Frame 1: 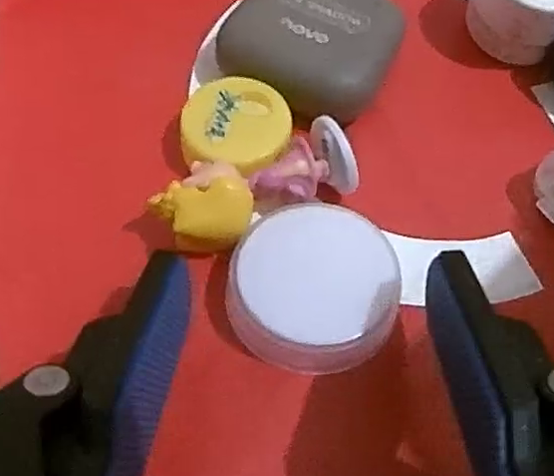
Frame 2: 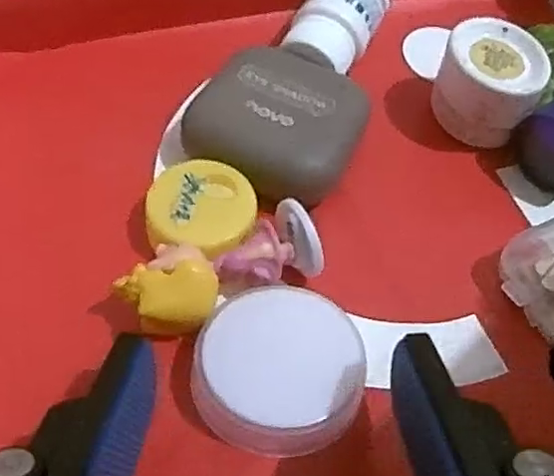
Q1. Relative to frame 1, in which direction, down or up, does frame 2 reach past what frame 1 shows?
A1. up

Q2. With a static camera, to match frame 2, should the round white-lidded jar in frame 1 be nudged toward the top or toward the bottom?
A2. toward the bottom

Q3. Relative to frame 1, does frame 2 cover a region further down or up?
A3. up

